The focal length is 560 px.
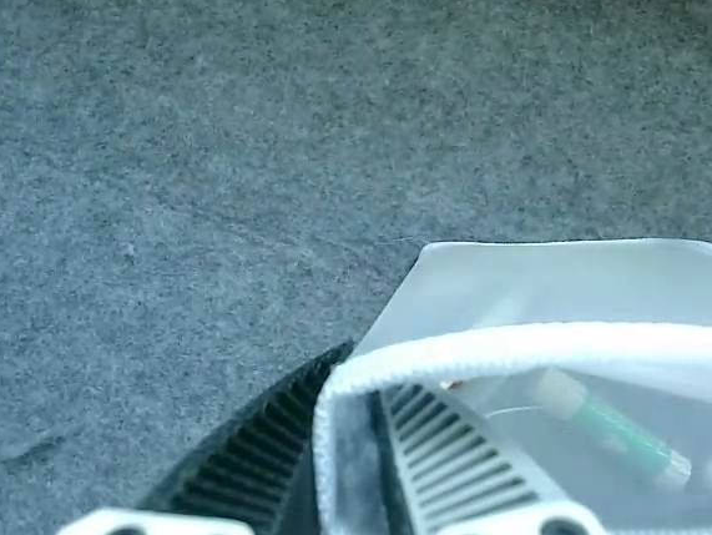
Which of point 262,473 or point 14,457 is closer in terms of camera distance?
point 262,473

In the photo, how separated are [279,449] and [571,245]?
225mm

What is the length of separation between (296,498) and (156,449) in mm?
204

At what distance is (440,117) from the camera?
292 mm

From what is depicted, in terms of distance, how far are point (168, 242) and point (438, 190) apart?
0.451 feet

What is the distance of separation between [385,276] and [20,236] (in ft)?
0.60

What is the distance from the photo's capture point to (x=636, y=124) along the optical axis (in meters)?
0.29

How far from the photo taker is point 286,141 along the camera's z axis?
0.29 meters

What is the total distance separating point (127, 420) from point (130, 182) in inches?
4.60

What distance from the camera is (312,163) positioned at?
0.29 m

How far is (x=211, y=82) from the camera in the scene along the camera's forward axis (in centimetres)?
29.5

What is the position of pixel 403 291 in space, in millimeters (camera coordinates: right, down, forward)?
(23, 12, 277)

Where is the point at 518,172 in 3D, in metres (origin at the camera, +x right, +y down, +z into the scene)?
(0.083, -0.049, 0.287)

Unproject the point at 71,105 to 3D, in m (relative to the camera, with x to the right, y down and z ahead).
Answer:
(-0.145, -0.082, 0.294)

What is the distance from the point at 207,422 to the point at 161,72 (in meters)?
0.18

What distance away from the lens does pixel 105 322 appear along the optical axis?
280 millimetres

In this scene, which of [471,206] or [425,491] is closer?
[425,491]

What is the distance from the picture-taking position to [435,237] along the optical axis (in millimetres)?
283

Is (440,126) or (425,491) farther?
(440,126)

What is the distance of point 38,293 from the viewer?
28.2 centimetres

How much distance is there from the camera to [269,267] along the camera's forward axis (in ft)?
0.93
